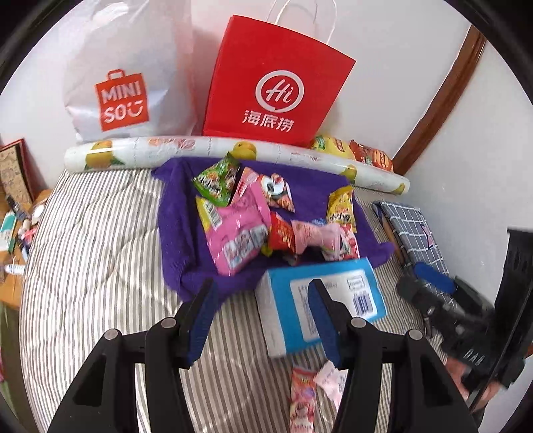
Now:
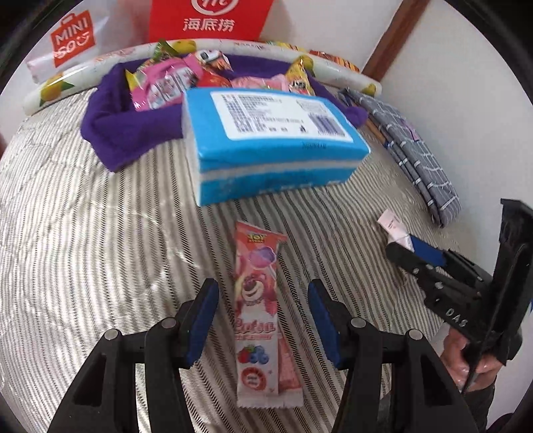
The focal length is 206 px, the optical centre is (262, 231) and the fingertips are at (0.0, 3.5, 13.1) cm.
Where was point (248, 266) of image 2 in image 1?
[300, 397]
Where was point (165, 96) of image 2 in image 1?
[241, 252]
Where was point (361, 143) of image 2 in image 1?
[382, 310]
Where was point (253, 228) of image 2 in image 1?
[302, 371]
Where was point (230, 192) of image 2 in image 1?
[290, 348]
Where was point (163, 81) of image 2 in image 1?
[240, 237]
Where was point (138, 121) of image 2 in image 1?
[223, 286]
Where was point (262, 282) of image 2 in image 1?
[307, 406]
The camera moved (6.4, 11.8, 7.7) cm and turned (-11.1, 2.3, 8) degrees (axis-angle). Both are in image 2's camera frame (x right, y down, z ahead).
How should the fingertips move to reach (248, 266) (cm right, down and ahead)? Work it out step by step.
Same point in image 1: (300, 397)
Lens distortion: too large to triangulate
Estimated depth ≈ 12.1 cm
Right of the camera = (x - centre x) · depth / focal length = (248 - 262) · 12.1 / 206 = -0.8 cm
Down from the camera = (y - centre y) · depth / focal length = (266 - 231) · 12.1 / 206 = 2.1 cm
From the fingertips = (right, down, depth) - fingertips = (-0.8, 2.1, 12.1) - (0.0, 3.5, 13.1) = (-0.8, -1.4, -1.0) cm
Would the fingertips close on that exact spot? maybe
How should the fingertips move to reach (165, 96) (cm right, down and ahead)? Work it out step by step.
Same point in image 1: (241, 252)
Lens distortion: too large to triangulate
Estimated depth ≈ 15.3 cm
Right of the camera ≈ -9.7 cm
Down from the camera ≈ -13.4 cm
From the fingertips = (right, down, depth) - fingertips = (-9.7, -13.4, 15.3) - (0.0, 3.5, 13.1) = (-9.7, -16.9, 2.2) cm
Would the fingertips close on that exact spot? no
